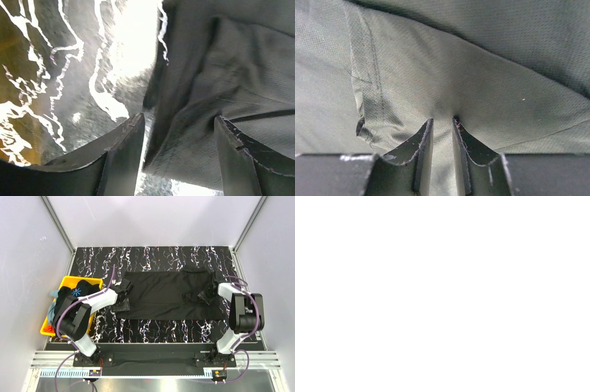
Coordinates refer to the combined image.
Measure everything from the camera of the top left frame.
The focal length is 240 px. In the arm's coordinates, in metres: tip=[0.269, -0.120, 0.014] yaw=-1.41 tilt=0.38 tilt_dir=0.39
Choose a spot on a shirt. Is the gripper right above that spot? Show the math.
Shirt: pixel (278, 66)
Going straight down, the gripper lands at: (179, 121)
Gap right in the picture ~ 0.052 m
Gap up in the picture ~ 0.041 m
Picture right, in the arm's axes = (cos(yaw), sin(yaw)) = (cos(-1.41), sin(-1.41)) = (0.160, -0.987)
Picture up, in the arm's axes = (-sin(yaw), cos(yaw)) = (0.987, 0.160)
Move = gap right * picture right + gap up * picture up = 0.052 * (0.160, -0.987) + 0.041 * (0.987, 0.160) = (0.049, -0.045) m
Goal = tip + move = (0.269, -0.120) + (0.049, -0.045) = (0.318, -0.165) m
Length of the move = sqrt(0.049**2 + (-0.045)**2) = 0.067 m
Lined up (within 0.02 m)? 0.067 >= 0.02, so no
